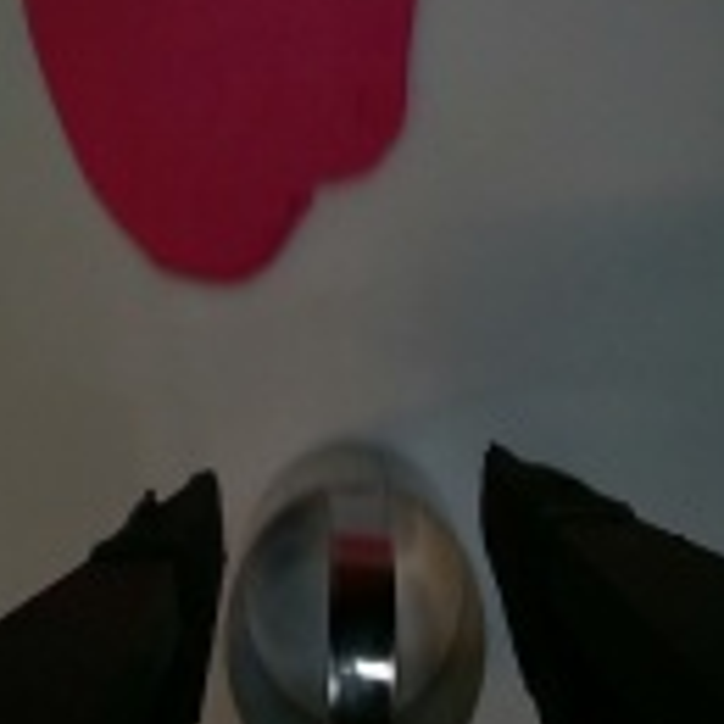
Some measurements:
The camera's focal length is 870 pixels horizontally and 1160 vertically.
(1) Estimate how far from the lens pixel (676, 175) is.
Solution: 20.6 cm.
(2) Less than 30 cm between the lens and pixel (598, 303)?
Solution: Yes.
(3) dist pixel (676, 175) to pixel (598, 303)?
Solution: 2.8 cm.
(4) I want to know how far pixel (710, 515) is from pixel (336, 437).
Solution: 9.2 cm.
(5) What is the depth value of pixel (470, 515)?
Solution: 20.8 cm.
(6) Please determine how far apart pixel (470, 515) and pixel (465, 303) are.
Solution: 3.7 cm.
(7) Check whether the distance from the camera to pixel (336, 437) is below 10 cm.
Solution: No.
